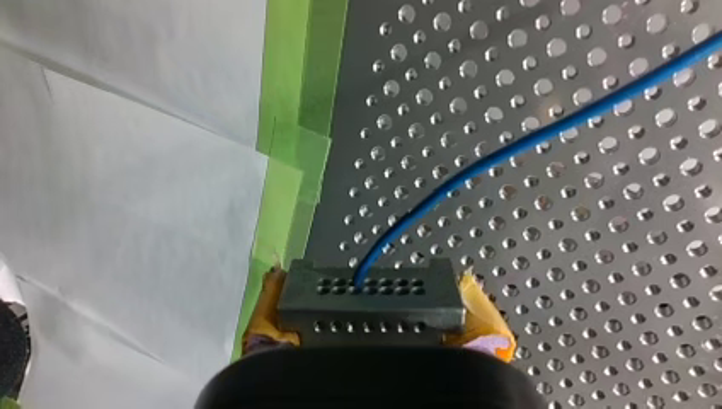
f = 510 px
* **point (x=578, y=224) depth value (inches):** 11
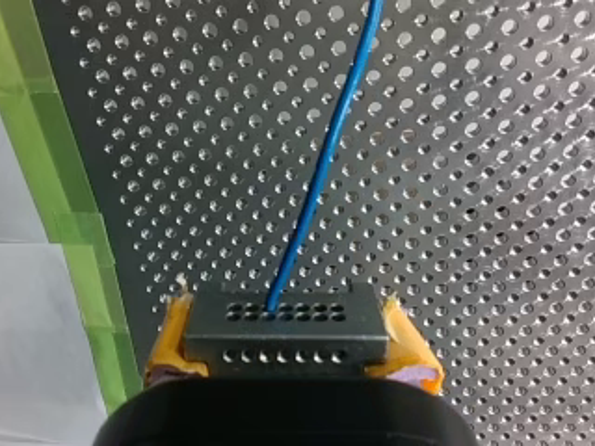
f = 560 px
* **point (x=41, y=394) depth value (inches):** 21
